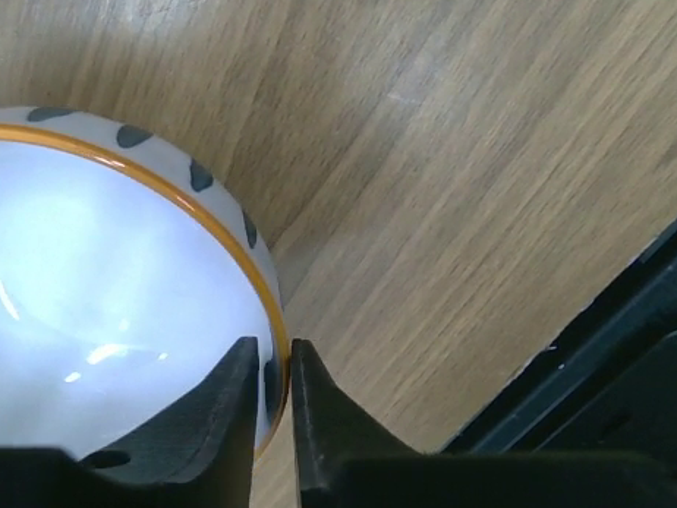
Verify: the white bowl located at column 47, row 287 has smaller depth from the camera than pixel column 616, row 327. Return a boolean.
True

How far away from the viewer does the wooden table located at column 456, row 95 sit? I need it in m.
Approx. 0.153 m

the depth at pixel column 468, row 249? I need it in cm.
Approx. 17.6 cm

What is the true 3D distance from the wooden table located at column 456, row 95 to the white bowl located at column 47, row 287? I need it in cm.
Approx. 12.9 cm

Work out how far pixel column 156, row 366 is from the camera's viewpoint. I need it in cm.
Approx. 17.8 cm

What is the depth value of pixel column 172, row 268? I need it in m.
Approx. 0.165 m

